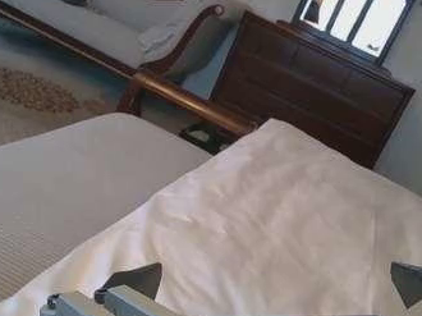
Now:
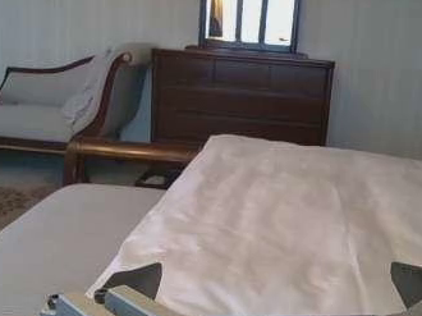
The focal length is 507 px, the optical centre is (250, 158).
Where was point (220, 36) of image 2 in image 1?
[314, 22]
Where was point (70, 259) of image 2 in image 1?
[99, 186]
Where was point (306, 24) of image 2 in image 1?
[402, 43]
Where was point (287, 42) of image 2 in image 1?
[375, 52]
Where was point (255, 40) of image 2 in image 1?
[343, 38]
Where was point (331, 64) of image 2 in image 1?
[411, 91]
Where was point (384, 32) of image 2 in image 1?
out of view
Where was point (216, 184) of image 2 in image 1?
[261, 171]
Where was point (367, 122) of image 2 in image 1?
out of view
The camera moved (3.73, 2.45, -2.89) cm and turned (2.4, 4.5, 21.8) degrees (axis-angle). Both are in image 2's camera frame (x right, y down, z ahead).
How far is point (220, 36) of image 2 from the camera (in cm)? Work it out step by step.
In image 1: (314, 22)
Lens distortion: small
Corrected for the turn = (314, 22) rotated by (-2.4, -4.5, -21.8) degrees = (224, 38)
Disparity in x = 224 - 220 = 4 px, too small to triangulate
Depth ≈ 358.1 cm
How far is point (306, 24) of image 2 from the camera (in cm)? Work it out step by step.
In image 1: (402, 43)
Lens distortion: small
Corrected for the turn = (402, 43) rotated by (-2.4, -4.5, -21.8) degrees = (311, 27)
Disparity in x = 311 - 306 = 5 px, too small to triangulate
Depth ≈ 356.6 cm
